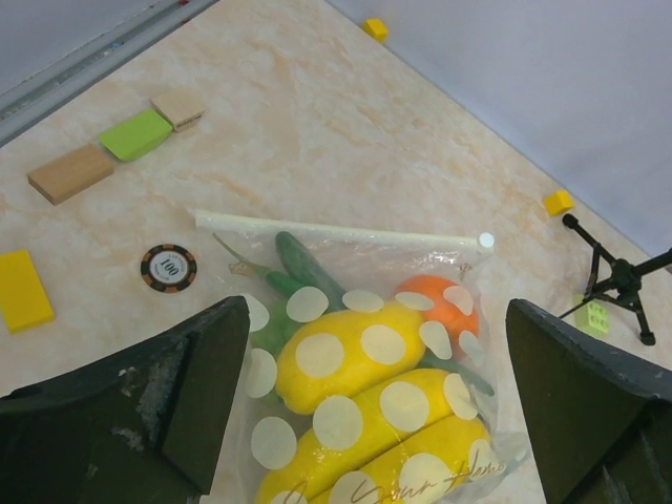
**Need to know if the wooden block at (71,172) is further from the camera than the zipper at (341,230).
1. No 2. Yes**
1

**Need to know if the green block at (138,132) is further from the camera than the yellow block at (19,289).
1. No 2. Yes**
2

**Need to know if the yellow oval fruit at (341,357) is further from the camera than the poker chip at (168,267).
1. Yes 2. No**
2

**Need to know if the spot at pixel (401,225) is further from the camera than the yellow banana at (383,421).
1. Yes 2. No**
1

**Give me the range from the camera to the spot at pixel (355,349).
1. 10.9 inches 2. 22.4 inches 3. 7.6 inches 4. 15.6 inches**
1

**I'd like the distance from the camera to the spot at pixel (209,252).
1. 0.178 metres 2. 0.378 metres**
2

